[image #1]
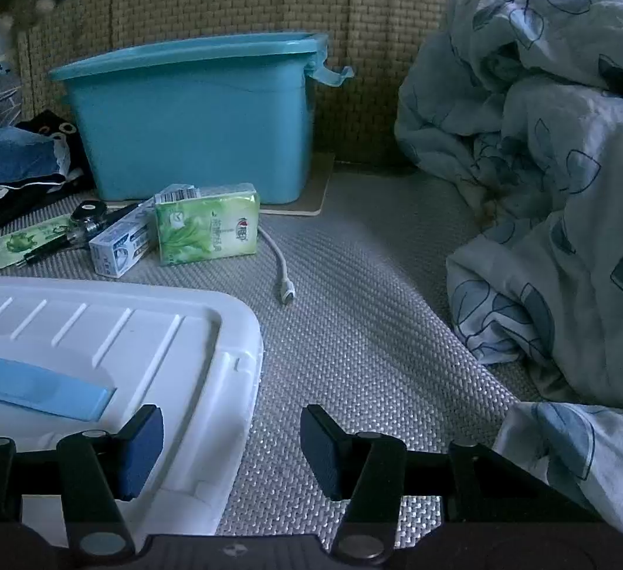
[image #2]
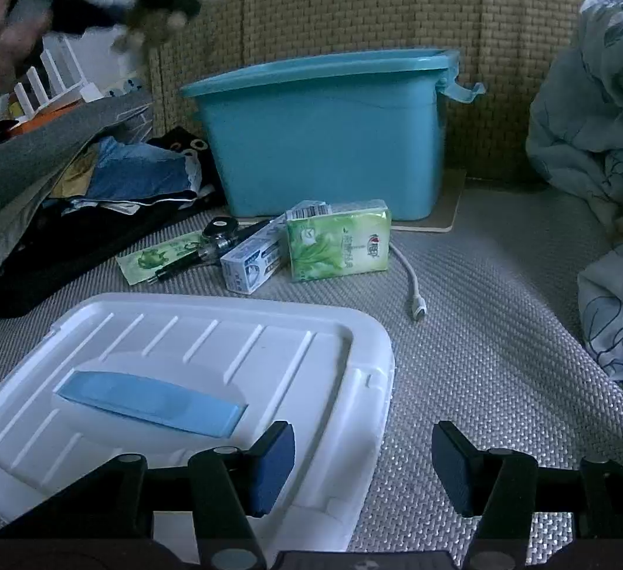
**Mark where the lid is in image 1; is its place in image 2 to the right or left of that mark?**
right

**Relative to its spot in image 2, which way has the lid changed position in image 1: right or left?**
left

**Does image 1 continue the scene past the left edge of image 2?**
no

